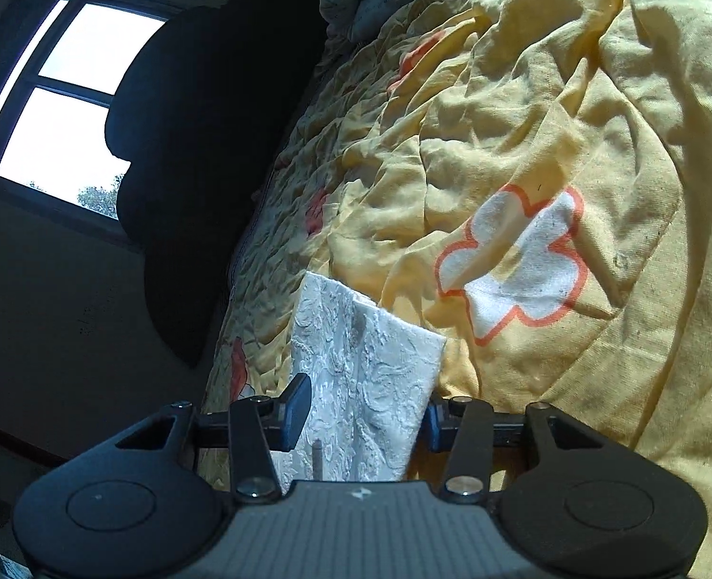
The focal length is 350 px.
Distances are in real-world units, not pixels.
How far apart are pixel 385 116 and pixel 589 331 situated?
0.837 ft

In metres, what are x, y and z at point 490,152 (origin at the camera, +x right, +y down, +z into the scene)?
(0.068, -0.070, 0.162)

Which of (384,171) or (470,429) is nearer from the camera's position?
(470,429)

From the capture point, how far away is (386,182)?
0.787ft

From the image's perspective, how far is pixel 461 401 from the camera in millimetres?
100

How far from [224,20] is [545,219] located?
1761mm

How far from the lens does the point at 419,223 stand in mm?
202

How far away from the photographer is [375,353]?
5.84 inches

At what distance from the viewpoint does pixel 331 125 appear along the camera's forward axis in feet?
1.292

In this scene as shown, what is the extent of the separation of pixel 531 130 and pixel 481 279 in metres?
0.079

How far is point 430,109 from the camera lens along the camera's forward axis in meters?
0.217

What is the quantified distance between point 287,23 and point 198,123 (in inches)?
26.18

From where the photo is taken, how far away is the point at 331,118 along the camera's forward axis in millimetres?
491

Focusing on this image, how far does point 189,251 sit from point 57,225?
2.187 feet

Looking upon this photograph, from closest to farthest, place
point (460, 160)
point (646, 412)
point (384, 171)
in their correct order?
point (646, 412), point (460, 160), point (384, 171)

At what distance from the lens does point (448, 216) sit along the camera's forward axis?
0.582 feet

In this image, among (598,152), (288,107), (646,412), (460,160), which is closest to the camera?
(646,412)

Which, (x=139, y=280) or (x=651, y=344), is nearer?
(x=651, y=344)

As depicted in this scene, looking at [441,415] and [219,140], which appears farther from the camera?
[219,140]

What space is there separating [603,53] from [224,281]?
1469mm

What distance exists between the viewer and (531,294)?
0.126m

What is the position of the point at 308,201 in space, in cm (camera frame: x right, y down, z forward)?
(-5.7, -10.4, 41.3)

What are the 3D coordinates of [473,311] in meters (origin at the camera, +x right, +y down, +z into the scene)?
(0.051, 0.010, 0.150)
